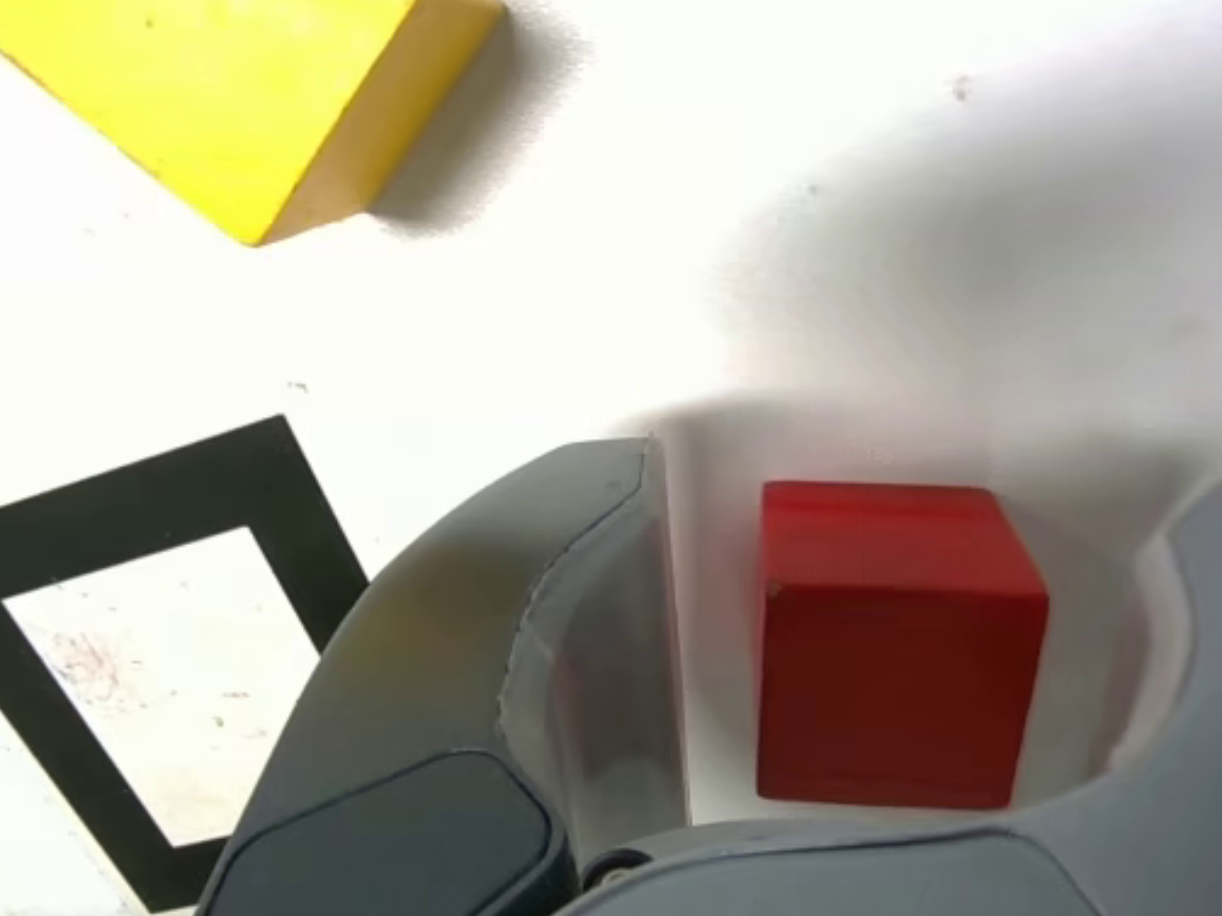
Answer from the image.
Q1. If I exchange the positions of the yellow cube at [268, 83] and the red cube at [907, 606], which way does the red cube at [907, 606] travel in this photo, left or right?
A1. Left.

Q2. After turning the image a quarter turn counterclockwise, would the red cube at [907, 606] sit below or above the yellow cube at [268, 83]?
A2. Above.

